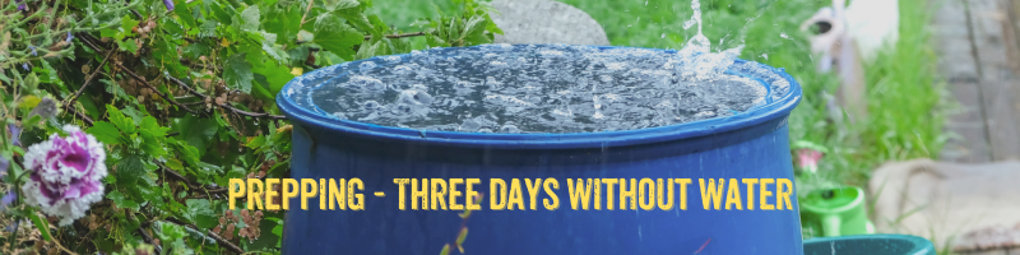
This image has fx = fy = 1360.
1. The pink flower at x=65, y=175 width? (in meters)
Looks like 0.08m.
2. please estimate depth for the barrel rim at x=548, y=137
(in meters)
The camera is 1.34m from the barrel rim at x=548, y=137.
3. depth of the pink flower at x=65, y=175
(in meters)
1.24m or so.
